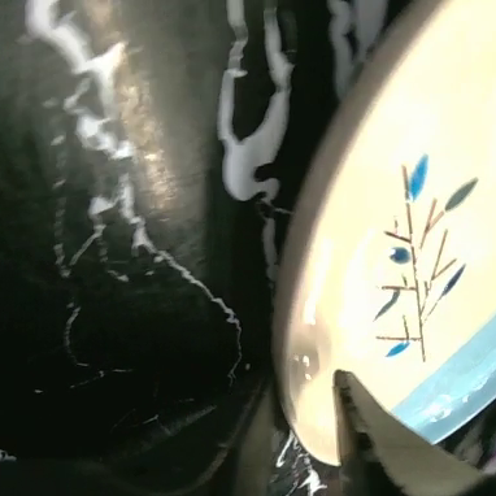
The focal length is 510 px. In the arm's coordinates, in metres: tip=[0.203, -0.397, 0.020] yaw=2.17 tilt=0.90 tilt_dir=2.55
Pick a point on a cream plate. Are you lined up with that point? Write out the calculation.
Cream plate: at (465, 208)
Where the gripper would land if it went straight down: (295, 379)
Offset right in the image ~ 0.078 m
Offset up in the image ~ 0.034 m
Image right, in the arm's axes = (cos(yaw), sin(yaw)) = (cos(2.17), sin(2.17)) = (-0.564, 0.826)
Image up, in the arm's axes = (-sin(yaw), cos(yaw)) = (-0.826, -0.564)
Move = offset right * image right + offset up * image up = 0.078 * (-0.564, 0.826) + 0.034 * (-0.826, -0.564) = (-0.072, 0.045) m
New position = tip + move = (0.203, -0.397) + (-0.072, 0.045) = (0.131, -0.352) m
Length of the move = sqrt((-0.072)**2 + 0.045**2) = 0.085 m
Lined up (within 0.02 m)? 0.085 >= 0.02, so no
